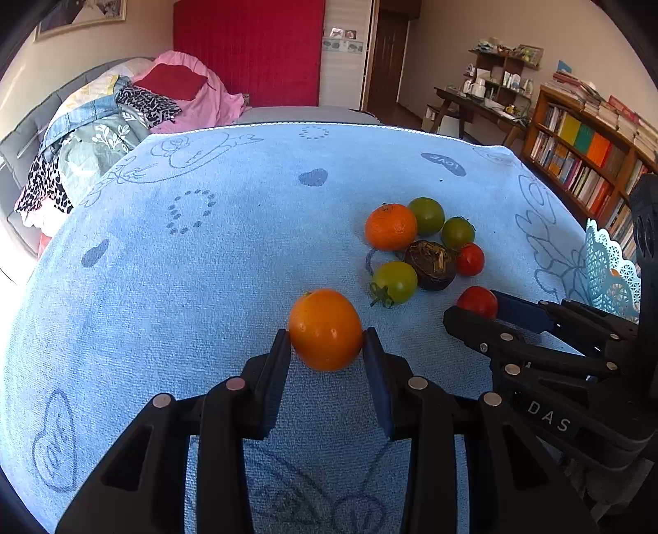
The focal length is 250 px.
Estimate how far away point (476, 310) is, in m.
0.142
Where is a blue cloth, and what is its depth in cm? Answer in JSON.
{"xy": [177, 271], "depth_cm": 16.0}
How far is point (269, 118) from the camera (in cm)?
153.6
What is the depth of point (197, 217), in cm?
20.2
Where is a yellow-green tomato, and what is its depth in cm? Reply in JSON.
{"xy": [394, 284], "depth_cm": 14.8}
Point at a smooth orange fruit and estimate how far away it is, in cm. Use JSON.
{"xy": [325, 329], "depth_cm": 11.1}
